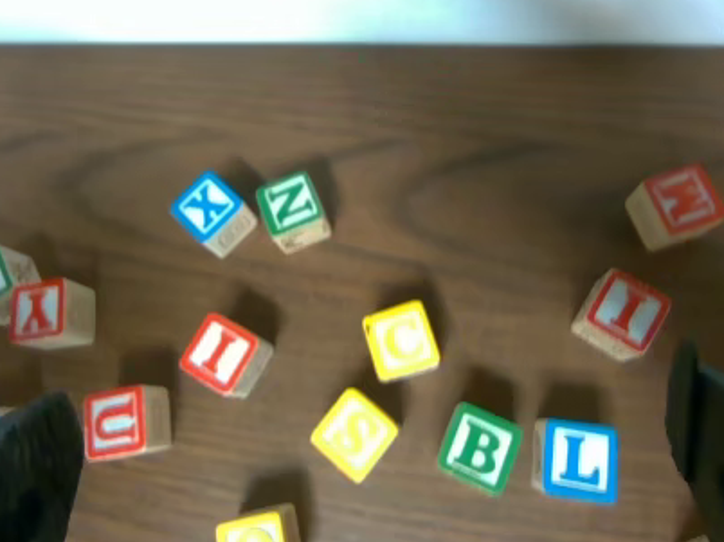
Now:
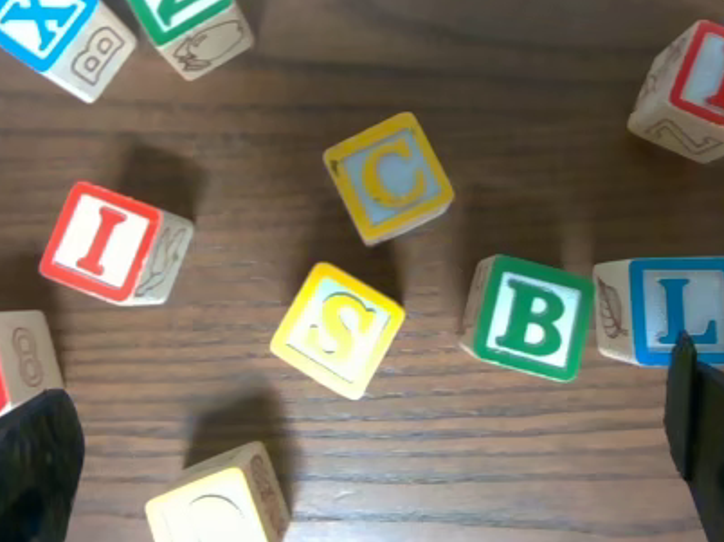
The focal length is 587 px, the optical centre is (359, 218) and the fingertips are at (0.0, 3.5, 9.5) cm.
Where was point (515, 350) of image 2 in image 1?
[465, 467]
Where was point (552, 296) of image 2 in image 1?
[492, 434]
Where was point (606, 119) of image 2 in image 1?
[557, 319]
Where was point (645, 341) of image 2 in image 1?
[551, 476]
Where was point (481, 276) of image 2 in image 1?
[453, 414]
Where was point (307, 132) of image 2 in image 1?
[356, 298]
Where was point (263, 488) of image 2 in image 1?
[290, 534]
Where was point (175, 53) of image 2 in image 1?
[281, 238]
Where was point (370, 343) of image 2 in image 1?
[373, 447]
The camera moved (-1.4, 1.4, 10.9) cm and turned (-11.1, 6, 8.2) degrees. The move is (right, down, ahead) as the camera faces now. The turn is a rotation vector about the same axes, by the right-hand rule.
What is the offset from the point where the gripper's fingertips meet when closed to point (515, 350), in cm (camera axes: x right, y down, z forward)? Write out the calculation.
In image 1: (465, 467)
Lens distortion: small
Corrected for the turn = (465, 467) rotated by (11.1, -6, -8.2) degrees = (422, 327)
Shift in x = 422 − 515 = -93 px
Pixels from centre = 422 − 359 = 63 px
Depth = (focal length × move right − pixels from centre × move ahead) ÷ shift = (587 × (-1.4) − 63 × 10.9) ÷ (-93) = (-821.8 − 686.7) ÷ (-93) = -1508.5 ÷ (-93) = 16.2 cm
Right of the camera = (x − centre x) × depth ÷ focal length = (515 − 359) × 16.2 ÷ 587 = 4.3 cm
Down from the camera = (y − centre y) × depth ÷ focal length = (350 − 218) × 16.2 ÷ 587 = 3.6 cm
Offset = (right, down, depth) − fingertips = (4.3, 3.6, 16.2) − (0.0, 3.5, 9.5) = (4.3, 0.1, 6.7) cm
Between the fingers? no
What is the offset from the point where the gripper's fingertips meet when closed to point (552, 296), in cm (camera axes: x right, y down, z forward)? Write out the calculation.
In image 1: (492, 434)
Lens distortion: small
Corrected for the turn = (492, 434) rotated by (11.1, -6, -8.2) degrees = (444, 294)
Shift in x = 444 − 552 = -108 px
Pixels from centre = 444 − 359 = 85 px
Depth = (focal length × move right − pixels from centre × move ahead) ÷ shift = (587 × (-1.4) − 85 × 10.9) ÷ (-108) = (-821.8 − 926.5) ÷ (-108) = -1748.3 ÷ (-108) = 16.2 cm
Right of the camera = (x − centre x) × depth ÷ focal length = (552 − 359) × 16.2 ÷ 587 = 5.3 cm
Down from the camera = (y − centre y) × depth ÷ focal length = (296 − 218) × 16.2 ÷ 587 = 2.2 cm
Offset = (right, down, depth) − fingertips = (5.3, 2.2, 16.2) − (0.0, 3.5, 9.5) = (5.3, -1.3, 6.7) cm
Between the fingers? no
